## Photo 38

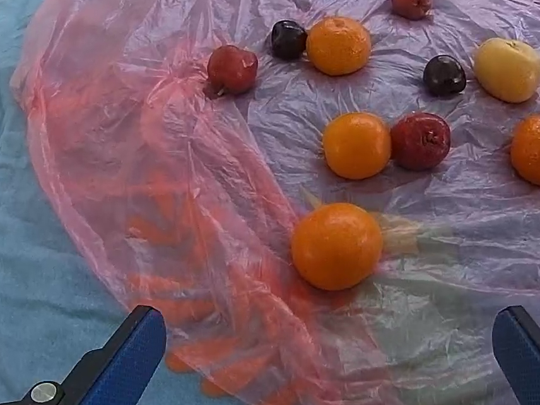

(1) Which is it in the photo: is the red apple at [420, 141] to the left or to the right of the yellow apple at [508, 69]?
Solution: Left.
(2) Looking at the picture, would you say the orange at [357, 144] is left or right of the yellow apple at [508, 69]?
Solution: Left.
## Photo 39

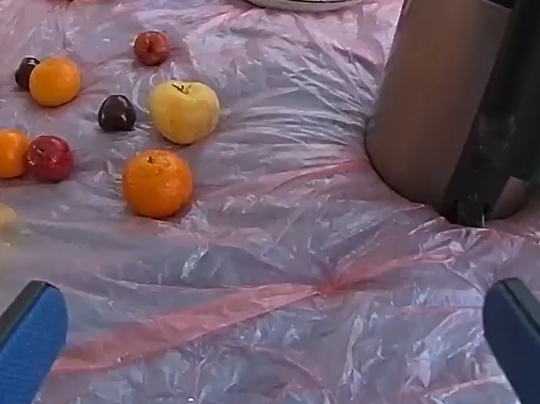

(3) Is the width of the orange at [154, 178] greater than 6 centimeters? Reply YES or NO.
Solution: NO.
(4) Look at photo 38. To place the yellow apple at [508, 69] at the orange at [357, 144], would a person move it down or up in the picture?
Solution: Down.
